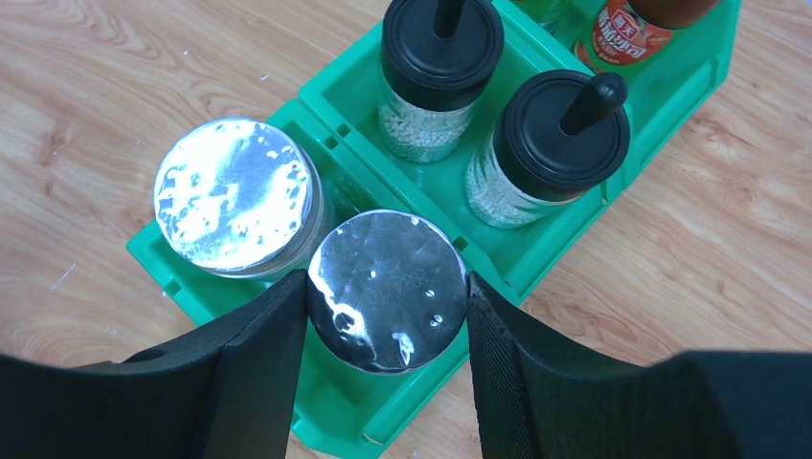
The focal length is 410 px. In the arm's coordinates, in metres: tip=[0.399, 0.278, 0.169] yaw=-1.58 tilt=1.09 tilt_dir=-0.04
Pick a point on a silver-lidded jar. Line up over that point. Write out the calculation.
Silver-lidded jar: at (243, 210)
Going straight down, the gripper lands at: (385, 280)
Gap right in the image ~ -0.049 m
Gap up in the image ~ 0.023 m
Image right, in the arm's axes = (cos(yaw), sin(yaw)) = (cos(-1.58), sin(-1.58)) = (-0.009, -1.000)
Image up, in the arm's axes = (-sin(yaw), cos(yaw)) = (1.000, -0.009)
Move = gap right * image right + gap up * image up = -0.049 * (-0.009, -1.000) + 0.023 * (1.000, -0.009) = (0.023, 0.049) m
Target = tip + move = (0.399, 0.278) + (0.023, 0.049) = (0.422, 0.327) m
Distance to move = sqrt(0.023**2 + 0.049**2) = 0.054 m
Lined up to begin with (within 0.02 m)? 0.054 >= 0.02, so no
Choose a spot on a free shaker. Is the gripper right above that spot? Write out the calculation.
Free shaker: at (443, 33)
Going straight down, the gripper lands at: (385, 280)
Gap right in the image ~ 0.027 m
Gap up in the image ~ 0.120 m
Image right, in the arm's axes = (cos(yaw), sin(yaw)) = (cos(-1.58), sin(-1.58)) = (-0.009, -1.000)
Image up, in the arm's axes = (-sin(yaw), cos(yaw)) = (1.000, -0.009)
Move = gap right * image right + gap up * image up = 0.027 * (-0.009, -1.000) + 0.120 * (1.000, -0.009) = (0.120, -0.028) m
Target = tip + move = (0.399, 0.278) + (0.120, -0.028) = (0.519, 0.250) m
Distance to move = sqrt(0.120**2 + (-0.028)**2) = 0.123 m
Lined up (within 0.02 m)? 0.123 >= 0.02, so no
